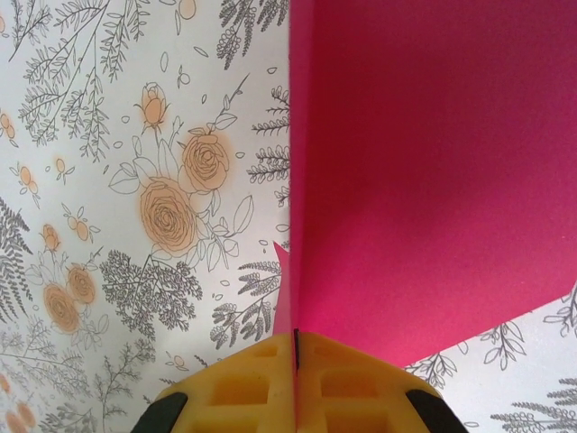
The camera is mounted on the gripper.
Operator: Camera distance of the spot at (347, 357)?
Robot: Approximately 7.5 cm
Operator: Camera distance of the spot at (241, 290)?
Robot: Approximately 17.4 cm
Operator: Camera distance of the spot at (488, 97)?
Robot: Approximately 10.5 cm
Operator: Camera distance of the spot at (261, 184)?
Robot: Approximately 15.3 cm
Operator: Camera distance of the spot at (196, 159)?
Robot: Approximately 16.6 cm
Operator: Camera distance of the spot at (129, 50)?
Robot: Approximately 16.8 cm
